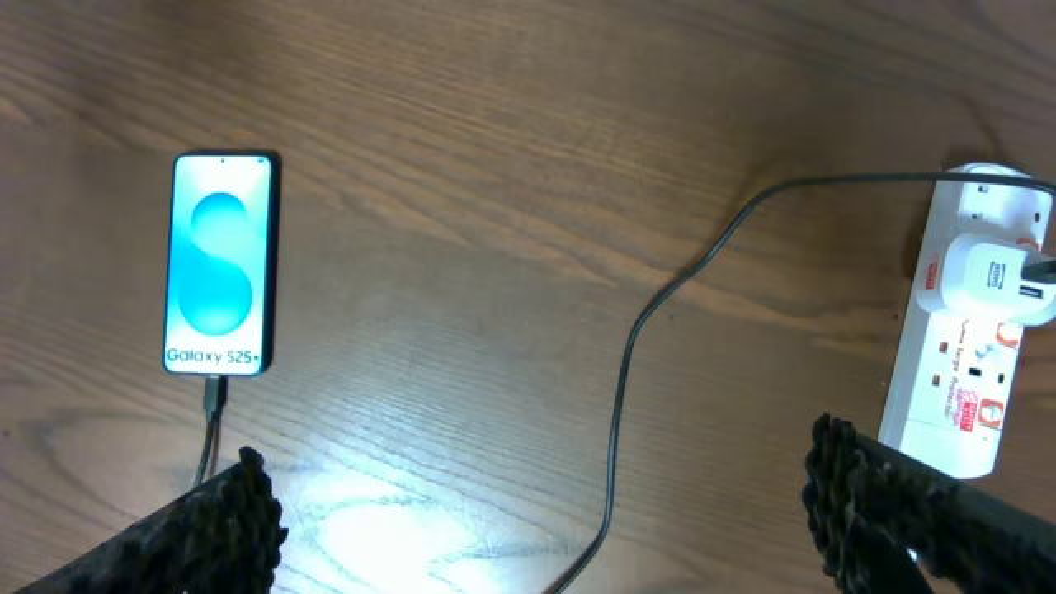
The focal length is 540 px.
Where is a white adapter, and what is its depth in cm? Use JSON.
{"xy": [974, 306], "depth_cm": 31.5}
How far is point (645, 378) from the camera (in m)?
0.372
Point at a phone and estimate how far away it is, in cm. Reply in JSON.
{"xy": [225, 180], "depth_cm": 37.8}
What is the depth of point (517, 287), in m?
0.378
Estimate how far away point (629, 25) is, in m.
0.384
